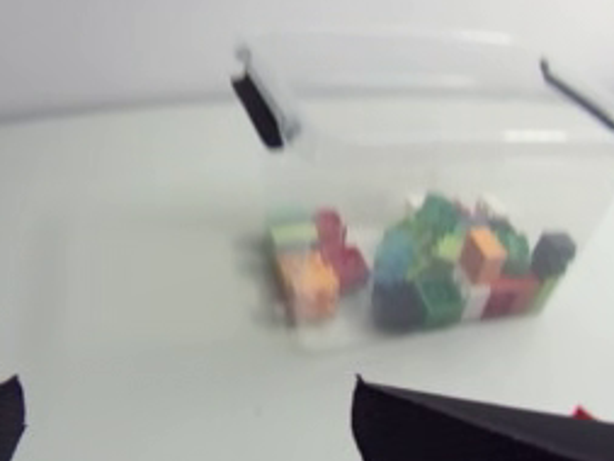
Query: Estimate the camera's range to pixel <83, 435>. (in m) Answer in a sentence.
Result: The camera is separated from pixel <83, 435> by 0.304m.
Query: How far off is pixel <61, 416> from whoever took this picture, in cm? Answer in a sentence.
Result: The distance between the lens and pixel <61, 416> is 31.2cm.
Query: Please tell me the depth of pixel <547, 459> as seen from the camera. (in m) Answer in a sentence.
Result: Relative to the camera, pixel <547, 459> sits at a depth of 0.057m.
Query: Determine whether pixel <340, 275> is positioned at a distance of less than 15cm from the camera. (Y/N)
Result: N
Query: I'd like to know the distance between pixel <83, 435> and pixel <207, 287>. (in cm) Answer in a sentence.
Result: distance from pixel <83, 435> to pixel <207, 287> is roughly 16.0cm
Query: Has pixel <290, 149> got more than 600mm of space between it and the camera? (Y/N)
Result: N
